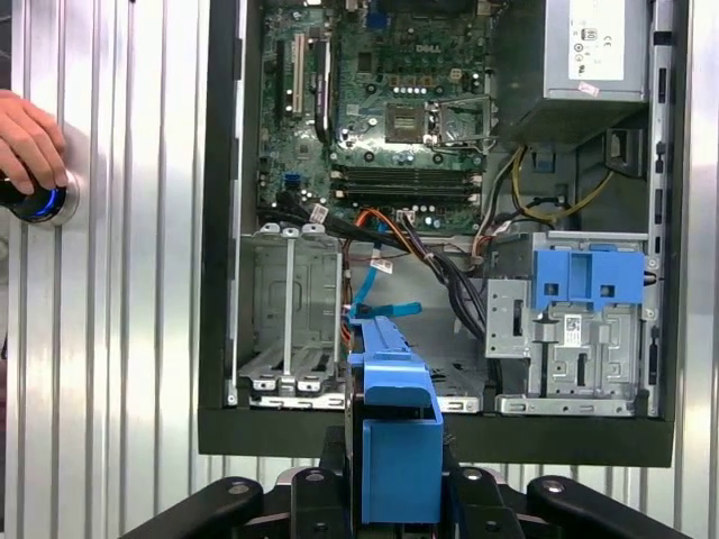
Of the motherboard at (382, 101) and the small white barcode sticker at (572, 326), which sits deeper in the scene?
the motherboard
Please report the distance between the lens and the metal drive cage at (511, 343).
34.1 centimeters
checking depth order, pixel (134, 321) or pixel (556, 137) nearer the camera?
pixel (556, 137)
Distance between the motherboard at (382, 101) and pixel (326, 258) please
18.3 centimeters
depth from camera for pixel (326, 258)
50.1 centimeters
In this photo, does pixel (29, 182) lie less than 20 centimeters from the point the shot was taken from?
no
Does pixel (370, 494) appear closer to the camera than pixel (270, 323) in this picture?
yes
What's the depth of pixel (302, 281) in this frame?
50.1 centimeters
